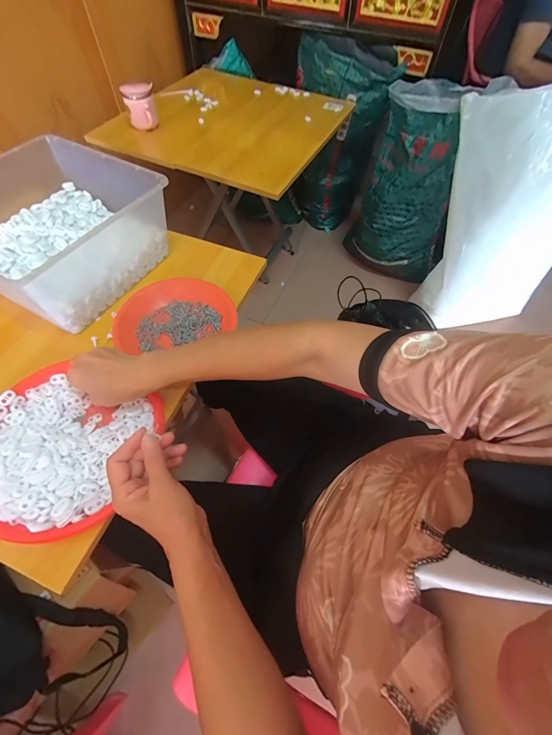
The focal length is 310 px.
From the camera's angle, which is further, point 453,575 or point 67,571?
point 67,571

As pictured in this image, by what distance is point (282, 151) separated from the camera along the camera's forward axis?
1.17 meters

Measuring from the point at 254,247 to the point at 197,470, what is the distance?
969 mm

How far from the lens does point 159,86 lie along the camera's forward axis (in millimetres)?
1128

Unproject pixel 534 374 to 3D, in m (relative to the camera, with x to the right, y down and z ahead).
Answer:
(0.165, 0.005, 0.201)

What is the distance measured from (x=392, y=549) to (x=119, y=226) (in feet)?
2.09

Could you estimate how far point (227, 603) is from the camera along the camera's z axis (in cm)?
30.3

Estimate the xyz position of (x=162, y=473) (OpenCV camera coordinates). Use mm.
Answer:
(-116, 109, 322)

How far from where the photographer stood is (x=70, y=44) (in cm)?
82.3

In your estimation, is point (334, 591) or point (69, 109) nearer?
point (334, 591)

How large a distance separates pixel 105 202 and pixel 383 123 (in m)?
0.94

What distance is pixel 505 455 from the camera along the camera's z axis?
20.7cm

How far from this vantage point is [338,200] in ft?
4.36

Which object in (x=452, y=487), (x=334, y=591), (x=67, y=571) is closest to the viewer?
(x=452, y=487)

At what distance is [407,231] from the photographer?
107.9 cm

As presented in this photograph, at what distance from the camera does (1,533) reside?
35.3 centimetres

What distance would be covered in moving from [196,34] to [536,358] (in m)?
1.42

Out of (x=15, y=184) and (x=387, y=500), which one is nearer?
(x=387, y=500)

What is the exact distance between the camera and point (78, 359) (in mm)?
394

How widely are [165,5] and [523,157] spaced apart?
113.7 cm

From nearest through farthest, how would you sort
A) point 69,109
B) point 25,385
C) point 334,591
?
point 334,591 → point 25,385 → point 69,109

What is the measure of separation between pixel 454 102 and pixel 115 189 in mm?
819

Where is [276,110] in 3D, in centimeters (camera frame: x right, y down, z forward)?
(0.1, -85.8, 104.7)
